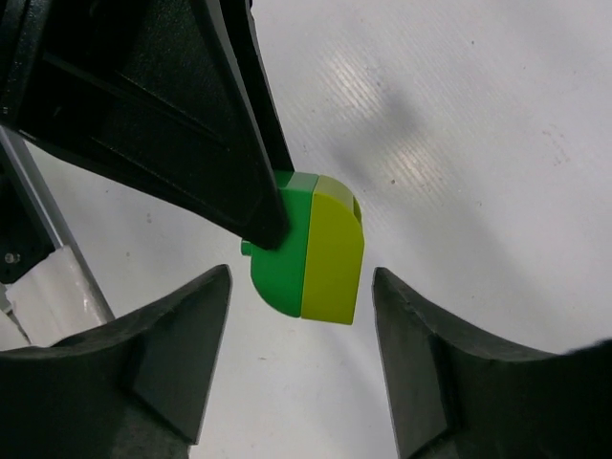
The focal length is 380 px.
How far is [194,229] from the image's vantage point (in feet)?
1.09

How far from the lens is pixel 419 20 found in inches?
11.20

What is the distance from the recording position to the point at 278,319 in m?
0.31

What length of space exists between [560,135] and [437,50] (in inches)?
4.20

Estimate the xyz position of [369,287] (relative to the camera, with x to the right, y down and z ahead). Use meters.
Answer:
(0.043, 0.046, 0.288)

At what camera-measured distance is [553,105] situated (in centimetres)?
25.7

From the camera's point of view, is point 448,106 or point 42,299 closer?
point 448,106

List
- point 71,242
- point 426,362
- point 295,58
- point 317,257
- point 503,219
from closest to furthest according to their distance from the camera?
point 426,362
point 317,257
point 503,219
point 295,58
point 71,242

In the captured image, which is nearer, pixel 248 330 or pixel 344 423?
pixel 344 423

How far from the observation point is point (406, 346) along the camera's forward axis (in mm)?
96

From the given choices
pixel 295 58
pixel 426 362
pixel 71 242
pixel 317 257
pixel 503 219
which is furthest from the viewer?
pixel 71 242

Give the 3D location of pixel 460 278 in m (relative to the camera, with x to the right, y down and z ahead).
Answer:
(0.106, 0.037, 0.270)

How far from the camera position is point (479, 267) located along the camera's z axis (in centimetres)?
26.7

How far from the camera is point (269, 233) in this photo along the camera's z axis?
12.3cm

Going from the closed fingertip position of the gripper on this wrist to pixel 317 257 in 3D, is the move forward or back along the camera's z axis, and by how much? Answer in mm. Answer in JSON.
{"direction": "back", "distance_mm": 22}

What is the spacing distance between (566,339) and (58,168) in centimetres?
47.0

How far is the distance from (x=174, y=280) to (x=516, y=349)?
1.027ft

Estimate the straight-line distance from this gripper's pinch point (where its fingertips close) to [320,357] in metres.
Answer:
0.17

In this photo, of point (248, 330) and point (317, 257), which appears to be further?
point (248, 330)

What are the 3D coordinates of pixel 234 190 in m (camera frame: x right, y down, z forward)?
(-0.024, -0.011, 0.116)

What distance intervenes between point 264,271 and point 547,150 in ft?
0.75

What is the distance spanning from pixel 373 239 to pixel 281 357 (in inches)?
4.80

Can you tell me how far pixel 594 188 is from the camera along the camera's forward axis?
24.9 centimetres

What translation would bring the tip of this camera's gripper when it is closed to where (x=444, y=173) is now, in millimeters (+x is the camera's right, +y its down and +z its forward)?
(101, -58, 127)

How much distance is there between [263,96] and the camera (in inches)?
5.58

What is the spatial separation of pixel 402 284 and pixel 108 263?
0.33 meters

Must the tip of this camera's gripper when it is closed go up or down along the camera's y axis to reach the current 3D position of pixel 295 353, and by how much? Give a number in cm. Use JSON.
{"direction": "down", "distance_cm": 8.3}
